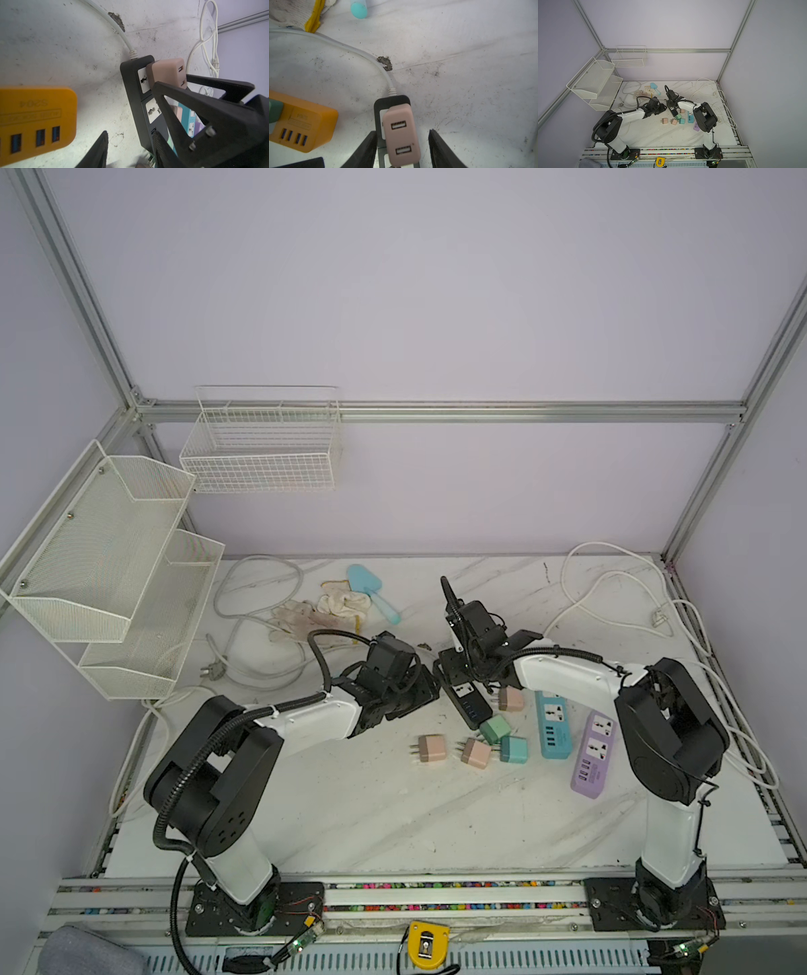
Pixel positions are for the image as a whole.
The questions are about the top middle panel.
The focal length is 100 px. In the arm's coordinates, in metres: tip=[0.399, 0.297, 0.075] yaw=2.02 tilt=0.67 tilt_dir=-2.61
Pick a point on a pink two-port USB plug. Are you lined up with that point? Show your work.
Pink two-port USB plug: at (400, 135)
Going straight down, the gripper lands at: (400, 135)
Error right in the image ≈ 0.002 m
Error up in the image ≈ 0.006 m
Image right, in the arm's axes = (cos(yaw), sin(yaw)) = (cos(2.02), sin(2.02)) = (-0.434, 0.901)
Image up, in the arm's axes = (-sin(yaw), cos(yaw)) = (-0.901, -0.434)
Move = error right × image right + error up × image up = 0.002 × (-0.434, 0.901) + 0.006 × (-0.901, -0.434) = (-0.006, -0.001) m
Target = tip + move = (0.399, 0.297) + (-0.006, -0.001) = (0.393, 0.296) m
Length of the move = √((-0.006)² + (-0.001)²) = 0.006 m
Lined up (within 0.02 m)? 0.006 < 0.02, so yes
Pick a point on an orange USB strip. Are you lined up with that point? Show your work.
Orange USB strip: at (302, 123)
Going straight down, the gripper lands at: (400, 135)
Error right in the image ≈ -0.132 m
Error up in the image ≈ 0.004 m
Image right, in the arm's axes = (cos(yaw), sin(yaw)) = (cos(2.02), sin(2.02)) = (-0.434, 0.901)
Image up, in the arm's axes = (-sin(yaw), cos(yaw)) = (-0.901, -0.434)
Move = error right × image right + error up × image up = -0.132 × (-0.434, 0.901) + 0.004 × (-0.901, -0.434) = (0.054, -0.121) m
Target = tip + move = (0.399, 0.297) + (0.054, -0.121) = (0.453, 0.176) m
Length of the move = √(0.054² + (-0.121)²) = 0.133 m
Lined up (within 0.02 m)? 0.133 ≥ 0.02, so no
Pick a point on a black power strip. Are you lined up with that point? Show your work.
Black power strip: at (389, 101)
Going straight down, the gripper lands at: (400, 135)
Error right in the image ≈ -0.015 m
Error up in the image ≈ 0.031 m
Image right, in the arm's axes = (cos(yaw), sin(yaw)) = (cos(2.02), sin(2.02)) = (-0.434, 0.901)
Image up, in the arm's axes = (-sin(yaw), cos(yaw)) = (-0.901, -0.434)
Move = error right × image right + error up × image up = -0.015 × (-0.434, 0.901) + 0.031 × (-0.901, -0.434) = (-0.021, -0.027) m
Target = tip + move = (0.399, 0.297) + (-0.021, -0.027) = (0.378, 0.270) m
Length of the move = √((-0.021)² + (-0.027)²) = 0.034 m
Lined up (within 0.02 m)? 0.034 ≥ 0.02, so no
